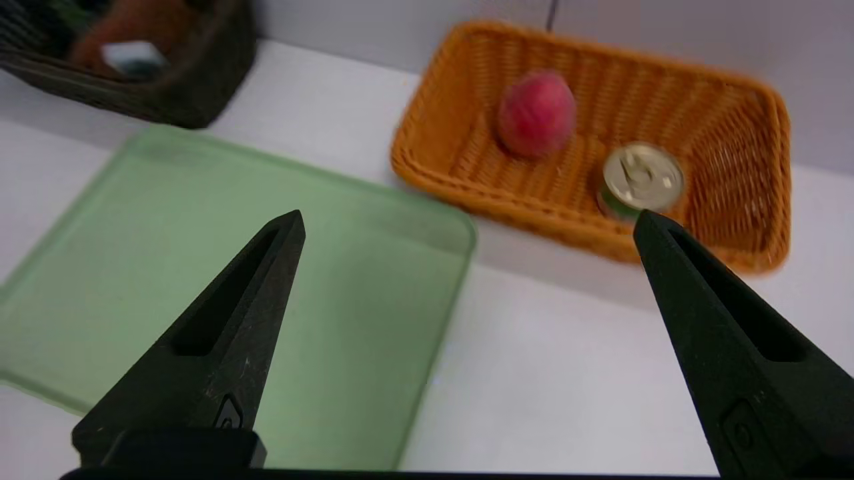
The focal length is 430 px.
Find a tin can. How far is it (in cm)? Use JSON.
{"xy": [642, 176], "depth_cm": 36.8}
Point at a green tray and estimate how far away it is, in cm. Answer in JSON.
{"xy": [101, 320], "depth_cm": 36.8}
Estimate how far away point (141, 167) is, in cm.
44.2
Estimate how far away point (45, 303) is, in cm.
37.5
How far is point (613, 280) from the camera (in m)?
0.381
